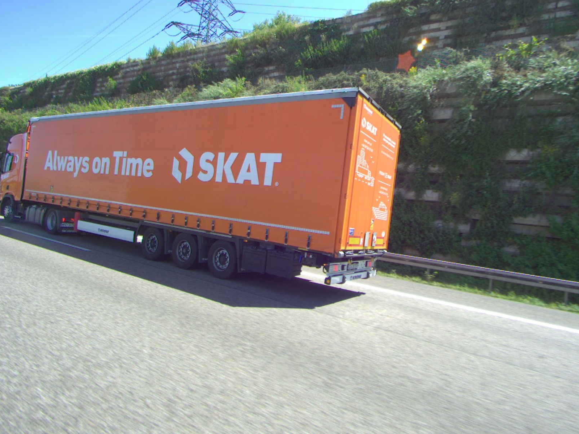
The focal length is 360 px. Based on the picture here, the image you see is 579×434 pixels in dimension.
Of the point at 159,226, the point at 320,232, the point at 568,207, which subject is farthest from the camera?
the point at 568,207

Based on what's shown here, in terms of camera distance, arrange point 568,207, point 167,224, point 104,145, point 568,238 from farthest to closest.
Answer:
point 568,207 > point 568,238 > point 104,145 > point 167,224

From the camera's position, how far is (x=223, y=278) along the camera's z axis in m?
8.50

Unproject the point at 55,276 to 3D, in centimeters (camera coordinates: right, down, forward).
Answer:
(-417, 103, 665)

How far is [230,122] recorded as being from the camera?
8327 mm

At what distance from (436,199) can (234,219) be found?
10.6 meters

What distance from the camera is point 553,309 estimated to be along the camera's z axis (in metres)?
9.23

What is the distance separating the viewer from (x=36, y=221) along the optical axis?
47.3 ft

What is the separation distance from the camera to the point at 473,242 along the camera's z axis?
13.6m

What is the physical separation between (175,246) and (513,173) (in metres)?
12.9

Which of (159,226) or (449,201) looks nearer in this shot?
(159,226)

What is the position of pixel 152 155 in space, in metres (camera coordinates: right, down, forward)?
(-3.67, -1.58, 9.90)

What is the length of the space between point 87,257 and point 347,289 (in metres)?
6.52

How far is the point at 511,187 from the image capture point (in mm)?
13736

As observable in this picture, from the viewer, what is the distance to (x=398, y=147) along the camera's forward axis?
6.23 meters

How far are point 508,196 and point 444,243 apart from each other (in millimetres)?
2974

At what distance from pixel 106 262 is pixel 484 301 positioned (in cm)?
967

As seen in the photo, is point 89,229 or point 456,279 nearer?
point 89,229

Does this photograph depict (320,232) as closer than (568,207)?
Yes

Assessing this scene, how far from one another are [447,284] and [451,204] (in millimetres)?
3960

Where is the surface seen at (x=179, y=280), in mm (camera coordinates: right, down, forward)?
(-2298, 1276, 7623)

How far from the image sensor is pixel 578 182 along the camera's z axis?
12302 millimetres

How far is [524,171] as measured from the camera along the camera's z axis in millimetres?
14244
